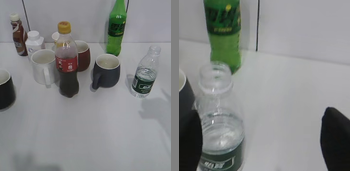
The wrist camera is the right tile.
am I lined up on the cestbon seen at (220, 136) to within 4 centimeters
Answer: Nope
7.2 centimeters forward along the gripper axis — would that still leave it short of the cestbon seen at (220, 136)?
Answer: Yep
